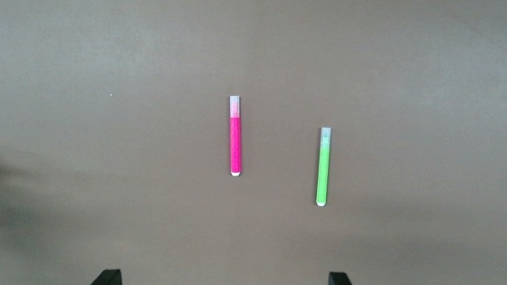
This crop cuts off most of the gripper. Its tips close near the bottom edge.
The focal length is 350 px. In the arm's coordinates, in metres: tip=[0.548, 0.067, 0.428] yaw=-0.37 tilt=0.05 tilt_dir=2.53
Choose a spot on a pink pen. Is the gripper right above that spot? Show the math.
Pink pen: at (234, 99)
Where the gripper would land: (254, 161)
Offset right in the image ≈ -0.030 m
Offset up in the image ≈ 0.103 m
Image right, in the arm's axes = (cos(yaw), sin(yaw)) = (cos(-0.37), sin(-0.37)) = (0.932, -0.362)
Image up, in the arm's axes = (-sin(yaw), cos(yaw)) = (0.362, 0.932)
Move = offset right × image right + offset up × image up = -0.030 × (0.932, -0.362) + 0.103 × (0.362, 0.932) = (0.009, 0.107) m
Goal = tip + move = (0.548, 0.067) + (0.009, 0.107) = (0.557, 0.174) m
Length of the move = √(0.009² + 0.107²) = 0.107 m
Lined up (within 0.02 m)? 0.107 ≥ 0.02, so no
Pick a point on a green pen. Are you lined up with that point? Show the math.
Green pen: at (325, 133)
Where the gripper would land: (254, 161)
Offset right in the image ≈ 0.118 m
Offset up in the image ≈ 0.047 m
Image right, in the arm's axes = (cos(yaw), sin(yaw)) = (cos(-0.37), sin(-0.37)) = (0.932, -0.362)
Image up, in the arm's axes = (-sin(yaw), cos(yaw)) = (0.362, 0.932)
Move = offset right × image right + offset up × image up = 0.118 × (0.932, -0.362) + 0.047 × (0.362, 0.932) = (0.127, 0.001) m
Goal = tip + move = (0.548, 0.067) + (0.127, 0.001) = (0.675, 0.068) m
Length of the move = √(0.127² + 0.001²) = 0.127 m
Lined up (within 0.02 m)? 0.127 ≥ 0.02, so no
